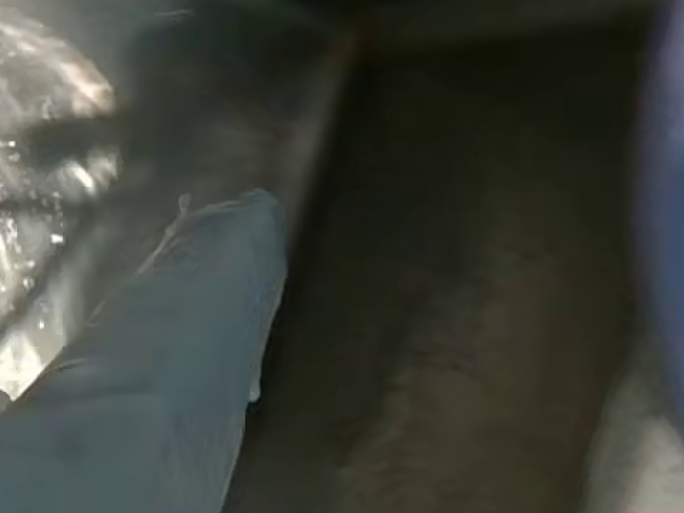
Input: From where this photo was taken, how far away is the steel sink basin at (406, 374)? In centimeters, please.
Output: Depth: 28.6 centimeters.
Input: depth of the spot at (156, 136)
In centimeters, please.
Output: 37.0 centimeters from the camera.
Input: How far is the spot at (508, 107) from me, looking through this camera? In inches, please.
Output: About 10.7 inches.
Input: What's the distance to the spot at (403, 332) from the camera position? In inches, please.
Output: Maybe 11.5 inches.
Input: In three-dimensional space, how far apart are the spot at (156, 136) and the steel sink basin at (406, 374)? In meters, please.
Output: Roughly 0.148 meters in a straight line.
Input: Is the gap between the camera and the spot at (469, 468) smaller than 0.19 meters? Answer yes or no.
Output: no
